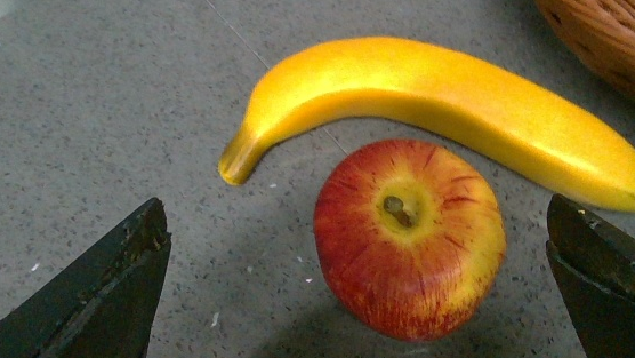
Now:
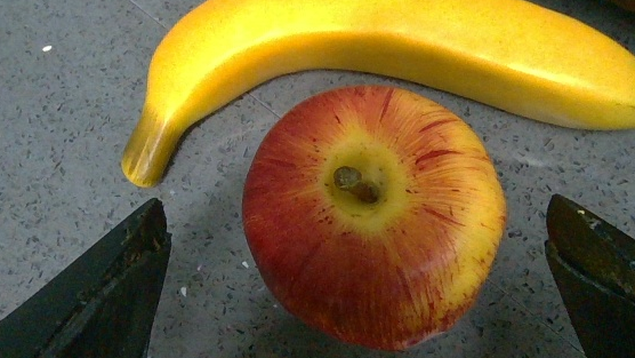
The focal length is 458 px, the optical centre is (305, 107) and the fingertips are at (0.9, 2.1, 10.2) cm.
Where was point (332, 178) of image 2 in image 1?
[382, 203]
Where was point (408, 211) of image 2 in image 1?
[432, 235]
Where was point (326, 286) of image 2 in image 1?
[367, 275]
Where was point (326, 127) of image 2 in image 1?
[383, 165]
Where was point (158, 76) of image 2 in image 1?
[257, 102]
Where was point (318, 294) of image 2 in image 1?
[360, 279]
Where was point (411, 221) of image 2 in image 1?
[433, 242]
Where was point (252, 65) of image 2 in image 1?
[331, 107]
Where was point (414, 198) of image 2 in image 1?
[438, 227]
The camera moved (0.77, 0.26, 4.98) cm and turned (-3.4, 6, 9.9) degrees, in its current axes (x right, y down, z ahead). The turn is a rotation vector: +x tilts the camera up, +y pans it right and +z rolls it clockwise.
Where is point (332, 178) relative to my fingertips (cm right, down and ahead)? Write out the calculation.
Same point in image 1: (382, 203)
Lens distortion: small
Without the rotation = (382, 203) rotated by (3.4, -6, -9.9) degrees = (346, 164)
Parallax in x = 346 - 332 = 14 px
Pixels from centre = 346 - 305 = 41 px
Depth = (focal length × move right - pixels from centre × move ahead) / parallax = (458 × 0.77 - 41 × 4.98) / 14 = (352.66 - 204.18) / 14 = 148.48 / 14 = 10.6 cm
Right of the camera = (x - centre x) × depth / focal length = (332 - 305) × 10.6 / 458 = 0.6 cm
Down from the camera = (y - centre y) × depth / focal length = (178 - 107) × 10.6 / 458 = 1.6 cm
From the fingertips = (right, down, depth) - fingertips = (0.6, 1.6, 10.6) - (0.9, 2.1, 10.2) = (-0.3, -0.5, 0.4) cm
Between the fingers? maybe
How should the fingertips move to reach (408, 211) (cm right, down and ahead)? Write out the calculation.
Same point in image 1: (432, 235)
Lens distortion: small
Without the rotation = (432, 235) rotated by (3.4, -6, -9.9) degrees = (397, 185)
Parallax in y = 185 - 211 = -26 px
Pixels from centre = 185 - 107 = 78 px
Depth = (focal length × move down - pixels from centre × move ahead) / parallax = (458 × 0.26 - 78 × 4.98) / (-26) = (119.08 - 388.44) / (-26) = -269.36 / (-26) = 10.4 cm
Right of the camera = (x - centre x) × depth / focal length = (408 - 305) × 10.4 / 458 = 2.3 cm
Down from the camera = (y - centre y) × depth / focal length = (211 - 107) × 10.4 / 458 = 2.4 cm
From the fingertips = (right, down, depth) - fingertips = (2.3, 2.4, 10.4) - (0.9, 2.1, 10.2) = (1.4, 0.3, 0.2) cm
Between the fingers? yes
